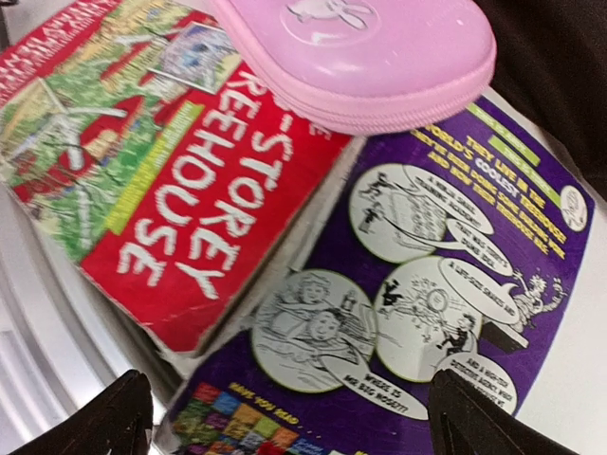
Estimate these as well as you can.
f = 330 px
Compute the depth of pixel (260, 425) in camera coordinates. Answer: about 10.0 cm
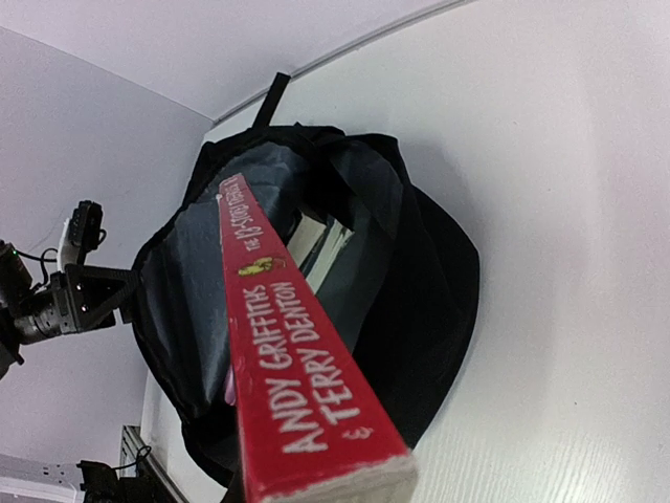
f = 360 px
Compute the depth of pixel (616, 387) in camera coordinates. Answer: about 16.3 cm
